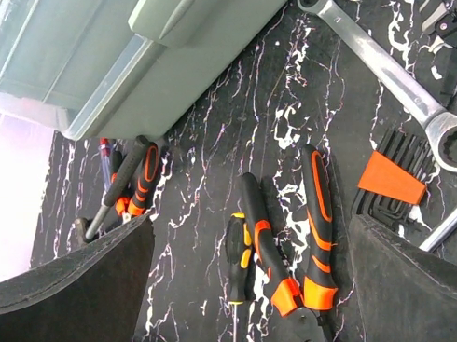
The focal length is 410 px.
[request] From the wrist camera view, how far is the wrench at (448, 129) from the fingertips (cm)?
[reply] Approx. 18.7 cm
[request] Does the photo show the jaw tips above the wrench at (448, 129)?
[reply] No
